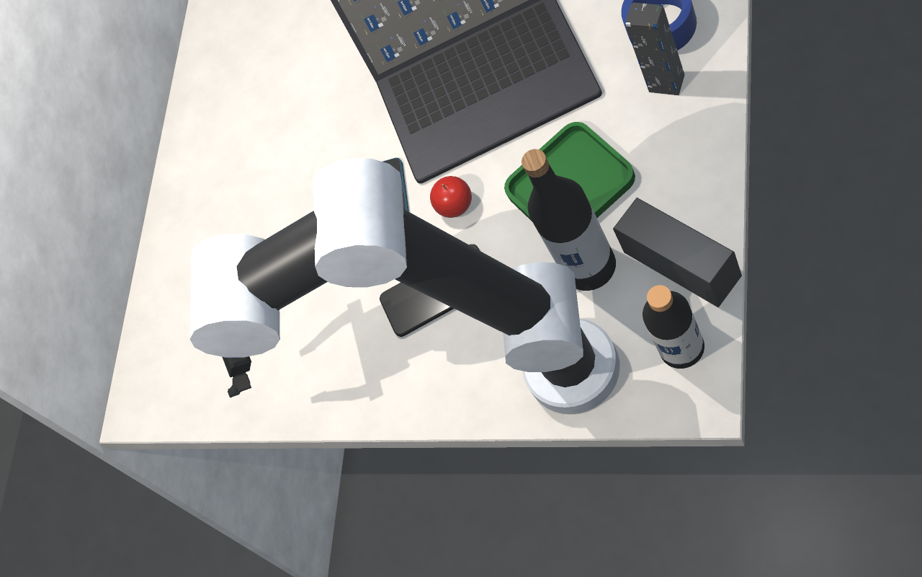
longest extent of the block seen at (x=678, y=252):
17 cm.
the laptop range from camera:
222 cm.
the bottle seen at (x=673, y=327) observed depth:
182 cm.
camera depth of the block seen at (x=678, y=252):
192 cm.
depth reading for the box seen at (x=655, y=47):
200 cm.
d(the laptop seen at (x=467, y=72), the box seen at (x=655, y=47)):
33 cm.
